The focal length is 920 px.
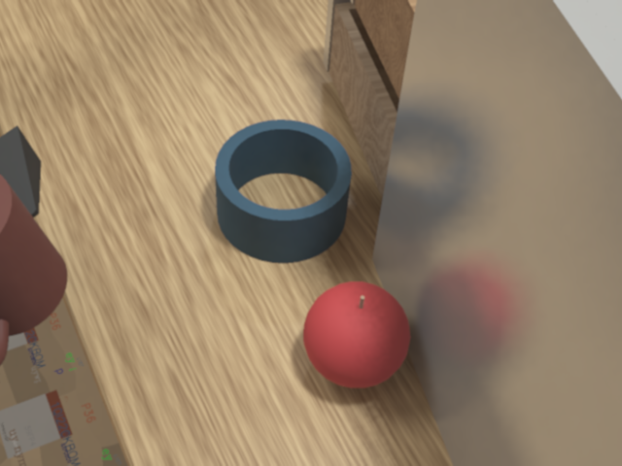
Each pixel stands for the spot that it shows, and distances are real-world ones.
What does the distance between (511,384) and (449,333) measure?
78 mm

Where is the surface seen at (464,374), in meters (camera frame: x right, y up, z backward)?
(0.085, -0.078, -0.510)

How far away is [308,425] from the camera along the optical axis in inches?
22.41

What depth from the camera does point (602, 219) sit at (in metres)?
0.337

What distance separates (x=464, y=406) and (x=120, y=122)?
36.5 cm

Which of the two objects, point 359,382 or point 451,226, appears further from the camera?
point 359,382

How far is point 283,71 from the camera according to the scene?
0.772 m

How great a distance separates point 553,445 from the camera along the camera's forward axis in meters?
0.413

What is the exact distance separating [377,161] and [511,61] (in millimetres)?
286

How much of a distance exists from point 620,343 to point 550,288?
2.05 inches

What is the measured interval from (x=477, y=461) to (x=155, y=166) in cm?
33.2

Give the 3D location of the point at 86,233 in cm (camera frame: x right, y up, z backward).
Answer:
(-16.2, 0.0, -65.4)

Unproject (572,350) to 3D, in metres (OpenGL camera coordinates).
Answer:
(0.107, -0.048, -0.378)

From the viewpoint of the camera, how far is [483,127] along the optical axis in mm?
425

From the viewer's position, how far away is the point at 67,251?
2.110 feet

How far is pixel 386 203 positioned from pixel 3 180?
238 millimetres

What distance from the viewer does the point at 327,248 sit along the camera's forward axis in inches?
25.74

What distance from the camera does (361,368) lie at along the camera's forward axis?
548 mm

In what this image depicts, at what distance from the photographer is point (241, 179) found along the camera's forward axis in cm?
68.1
